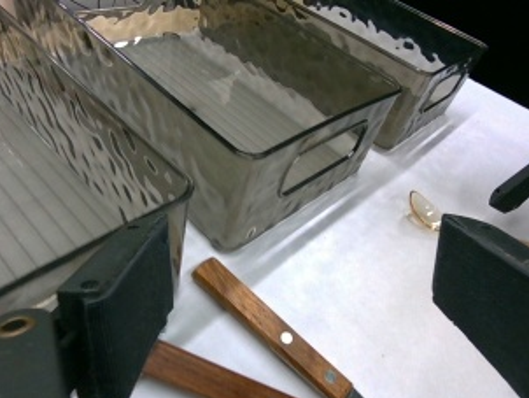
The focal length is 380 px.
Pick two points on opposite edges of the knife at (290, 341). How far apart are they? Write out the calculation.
Physical size: about 1.3 cm
Endpoints: (278, 355), (297, 334)
Size in pixels = sqrt((297 - 278)^2 + (355 - 334)^2) = 28 px
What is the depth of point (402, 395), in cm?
19.1
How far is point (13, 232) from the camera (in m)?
0.20
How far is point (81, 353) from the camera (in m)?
0.07
